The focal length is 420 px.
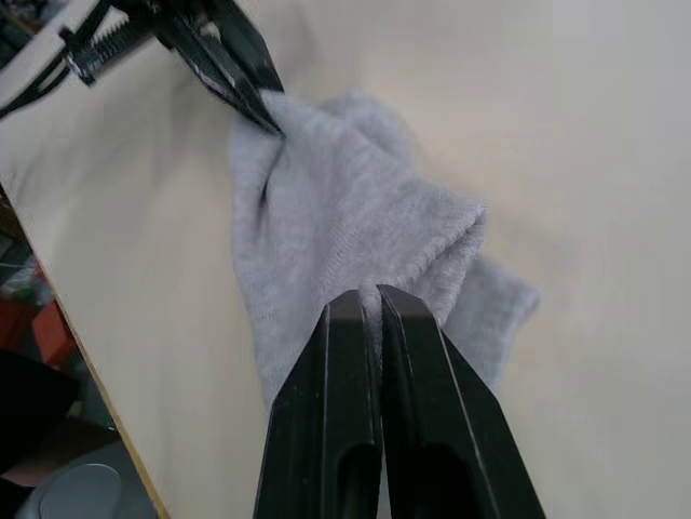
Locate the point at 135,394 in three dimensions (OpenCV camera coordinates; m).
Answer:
(-0.095, 0.062, 0.193)

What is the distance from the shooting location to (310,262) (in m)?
0.153

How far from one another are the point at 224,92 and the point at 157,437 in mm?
151

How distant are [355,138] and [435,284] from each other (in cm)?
7.4

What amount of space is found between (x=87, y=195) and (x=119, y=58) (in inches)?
5.32

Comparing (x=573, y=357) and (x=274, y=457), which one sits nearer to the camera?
(x=274, y=457)

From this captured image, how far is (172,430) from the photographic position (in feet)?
0.577

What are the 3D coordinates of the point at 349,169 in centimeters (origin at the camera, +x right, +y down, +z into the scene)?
(0.3, -3.3, 15.5)

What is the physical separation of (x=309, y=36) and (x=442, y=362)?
253 mm

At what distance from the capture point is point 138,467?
0.568 feet

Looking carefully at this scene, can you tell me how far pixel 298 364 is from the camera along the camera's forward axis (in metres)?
0.069

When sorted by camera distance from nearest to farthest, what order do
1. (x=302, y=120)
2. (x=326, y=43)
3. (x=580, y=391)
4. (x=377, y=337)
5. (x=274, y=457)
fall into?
(x=274, y=457) → (x=377, y=337) → (x=580, y=391) → (x=302, y=120) → (x=326, y=43)

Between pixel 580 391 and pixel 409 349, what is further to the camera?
pixel 580 391

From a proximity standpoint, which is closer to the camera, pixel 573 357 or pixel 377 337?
pixel 377 337

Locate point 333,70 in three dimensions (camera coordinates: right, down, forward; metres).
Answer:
(-0.004, -0.106, 0.237)

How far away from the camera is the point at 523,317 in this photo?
11.8 cm

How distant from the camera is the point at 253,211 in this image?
185 mm

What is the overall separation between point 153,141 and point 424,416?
284 millimetres

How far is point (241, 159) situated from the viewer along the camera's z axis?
19.3cm

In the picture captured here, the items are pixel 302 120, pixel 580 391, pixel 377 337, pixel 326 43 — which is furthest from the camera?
pixel 326 43

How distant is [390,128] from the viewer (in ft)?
0.574

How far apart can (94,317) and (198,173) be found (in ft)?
0.322

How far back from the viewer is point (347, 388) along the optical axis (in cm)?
6.2
